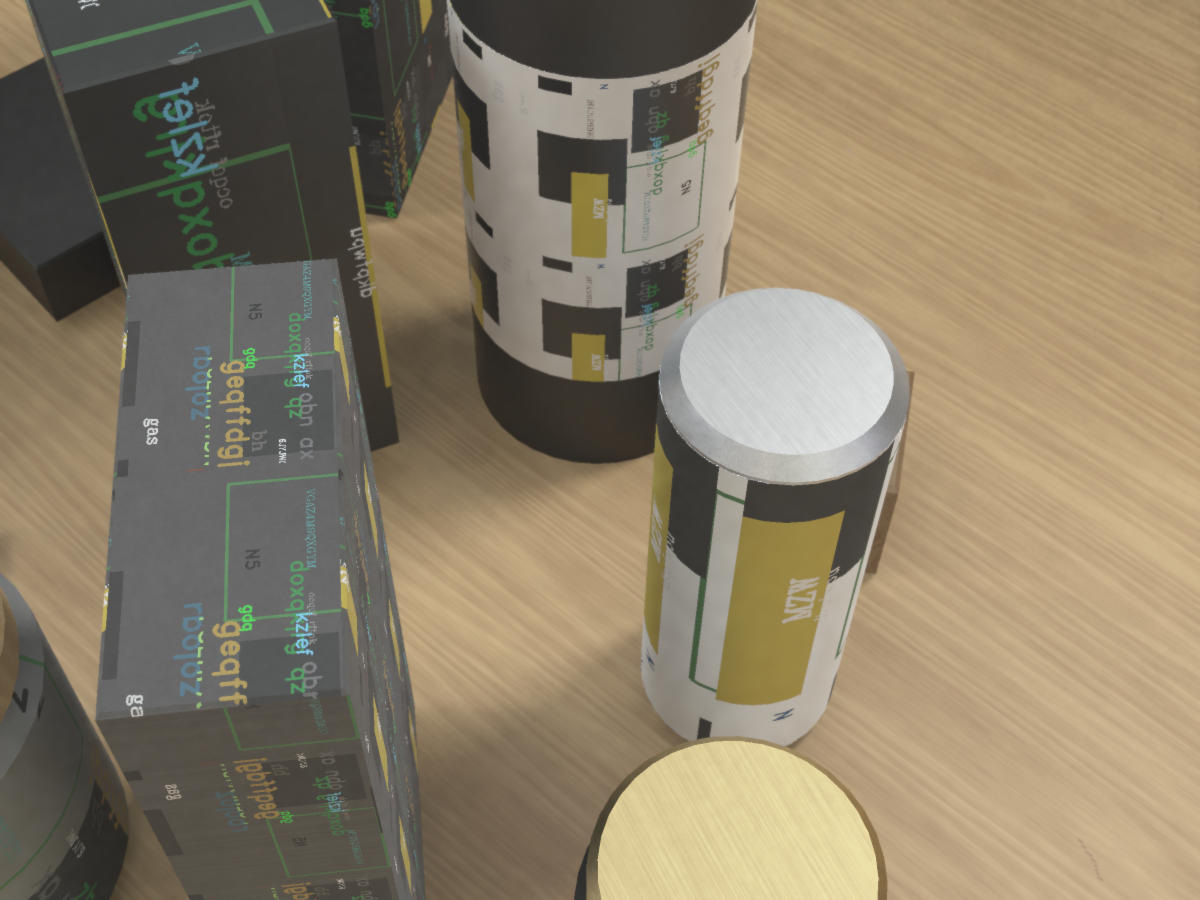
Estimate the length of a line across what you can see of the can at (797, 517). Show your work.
True size ~ 5.1 cm
Edge pixels: (651, 508), (877, 523)
Size in the image = sqrt((877 - 651)**2 + (523 - 508)**2) = 226 px
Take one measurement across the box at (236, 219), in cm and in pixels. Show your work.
True size ~ 6.4 cm
Edge pixels: (106, 239), (363, 201)
Size in the image = sqrt((363 - 106)**2 + (239 - 201)**2) = 260 px
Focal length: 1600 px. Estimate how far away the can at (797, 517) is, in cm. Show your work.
Distance from the camera = focal length * true size / size in the image = 1600 * 5.1 / 226 = 36.1 cm
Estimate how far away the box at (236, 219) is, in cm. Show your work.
Distance from the camera = focal length * true size / size in the image = 1600 * 6.4 / 260 = 39.4 cm
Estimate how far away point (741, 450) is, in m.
0.325
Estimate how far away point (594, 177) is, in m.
0.391
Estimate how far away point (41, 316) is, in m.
0.520
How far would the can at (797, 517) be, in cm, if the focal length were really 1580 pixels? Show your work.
Distance from the camera = focal length * true size / size in the image = 1580 * 5.1 / 226 = 35.7 cm
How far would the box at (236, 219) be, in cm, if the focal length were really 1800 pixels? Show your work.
Distance from the camera = focal length * true size / size in the image = 1800 * 6.4 / 260 = 44.3 cm
